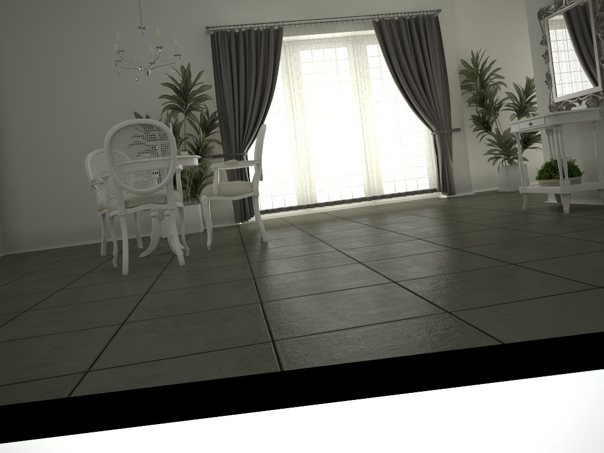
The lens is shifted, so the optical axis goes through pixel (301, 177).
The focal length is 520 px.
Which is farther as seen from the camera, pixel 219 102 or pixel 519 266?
pixel 219 102

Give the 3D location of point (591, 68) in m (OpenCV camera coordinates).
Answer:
(2.38, -0.89, 4.27)

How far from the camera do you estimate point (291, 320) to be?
6.36 ft

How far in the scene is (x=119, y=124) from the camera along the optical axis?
11.6ft

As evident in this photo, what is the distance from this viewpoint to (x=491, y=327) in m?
1.59

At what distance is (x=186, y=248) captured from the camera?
167 inches

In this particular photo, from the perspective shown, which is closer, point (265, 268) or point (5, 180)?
point (265, 268)

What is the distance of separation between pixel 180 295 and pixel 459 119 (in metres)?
5.91

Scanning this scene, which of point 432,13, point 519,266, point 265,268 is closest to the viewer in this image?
point 519,266

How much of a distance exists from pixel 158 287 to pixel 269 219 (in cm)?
444

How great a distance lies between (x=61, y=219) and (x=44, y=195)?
37 centimetres

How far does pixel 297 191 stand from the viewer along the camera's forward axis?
7.21 meters

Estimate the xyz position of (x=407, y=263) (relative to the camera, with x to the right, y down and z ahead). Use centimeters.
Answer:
(57, 46, 280)

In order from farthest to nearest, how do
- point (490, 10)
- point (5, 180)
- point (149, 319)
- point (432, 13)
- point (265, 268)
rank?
point (490, 10)
point (432, 13)
point (5, 180)
point (265, 268)
point (149, 319)

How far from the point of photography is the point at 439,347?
148cm

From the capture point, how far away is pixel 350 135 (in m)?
7.29

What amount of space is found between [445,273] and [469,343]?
3.22 ft

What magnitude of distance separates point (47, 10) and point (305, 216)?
14.2 feet

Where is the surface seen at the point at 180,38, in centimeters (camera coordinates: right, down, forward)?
(-164, -188, 703)

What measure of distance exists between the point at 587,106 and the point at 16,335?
4.41 m

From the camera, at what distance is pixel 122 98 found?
6902 mm

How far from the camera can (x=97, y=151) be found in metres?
5.25

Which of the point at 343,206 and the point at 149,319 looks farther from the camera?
the point at 343,206
